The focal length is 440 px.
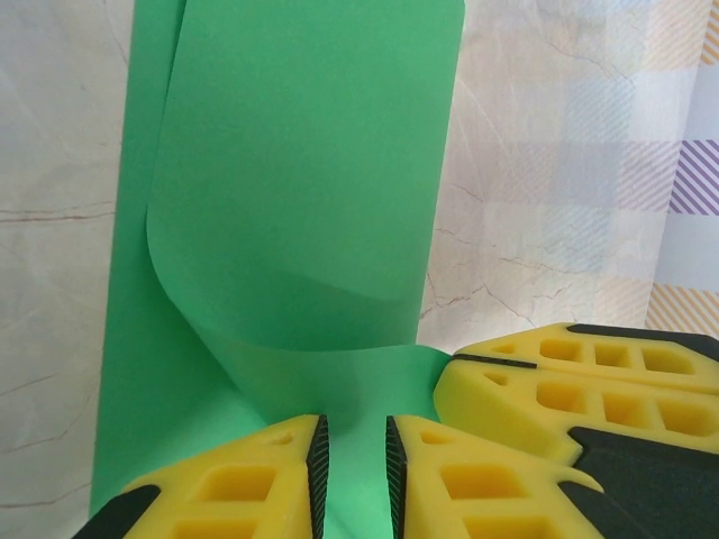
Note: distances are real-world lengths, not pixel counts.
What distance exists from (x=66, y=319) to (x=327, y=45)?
0.269ft

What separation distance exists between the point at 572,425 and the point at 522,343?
0.033m

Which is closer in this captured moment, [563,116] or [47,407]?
[47,407]

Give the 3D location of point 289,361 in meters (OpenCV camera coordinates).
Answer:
(-0.014, 0.020, 0.100)

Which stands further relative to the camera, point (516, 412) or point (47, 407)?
point (516, 412)

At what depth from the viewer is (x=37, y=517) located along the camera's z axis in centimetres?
7.7

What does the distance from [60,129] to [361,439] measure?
9.7 cm

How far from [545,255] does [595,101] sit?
0.098m

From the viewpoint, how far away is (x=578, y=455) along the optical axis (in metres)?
0.085

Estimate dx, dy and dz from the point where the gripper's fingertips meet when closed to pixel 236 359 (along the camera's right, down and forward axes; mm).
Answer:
(-26, -16, 3)

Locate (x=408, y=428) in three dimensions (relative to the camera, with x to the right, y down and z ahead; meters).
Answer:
(0.010, 0.029, 0.080)

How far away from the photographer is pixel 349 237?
0.122m

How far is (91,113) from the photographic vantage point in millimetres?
73

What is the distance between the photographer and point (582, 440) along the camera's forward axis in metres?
0.086

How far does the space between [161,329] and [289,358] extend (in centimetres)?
2.8

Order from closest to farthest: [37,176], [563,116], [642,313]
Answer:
[37,176], [563,116], [642,313]

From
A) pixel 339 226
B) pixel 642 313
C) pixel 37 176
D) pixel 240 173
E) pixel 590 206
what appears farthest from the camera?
pixel 642 313

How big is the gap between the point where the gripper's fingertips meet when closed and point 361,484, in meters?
0.044

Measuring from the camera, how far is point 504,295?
0.205 metres

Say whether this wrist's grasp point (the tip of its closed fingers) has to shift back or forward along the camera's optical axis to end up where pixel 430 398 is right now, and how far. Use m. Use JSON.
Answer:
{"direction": "forward", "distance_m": 0.029}

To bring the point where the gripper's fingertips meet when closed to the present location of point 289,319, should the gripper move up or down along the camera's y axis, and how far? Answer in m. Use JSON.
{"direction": "up", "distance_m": 0.023}

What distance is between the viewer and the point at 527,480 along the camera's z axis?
6.3 centimetres

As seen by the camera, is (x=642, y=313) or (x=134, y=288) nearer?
(x=134, y=288)

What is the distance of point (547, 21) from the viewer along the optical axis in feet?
0.622

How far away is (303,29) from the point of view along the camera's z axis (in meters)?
0.100

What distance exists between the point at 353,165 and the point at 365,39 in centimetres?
3.2

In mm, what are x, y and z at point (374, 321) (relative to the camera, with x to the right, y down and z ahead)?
(7, 15, 135)
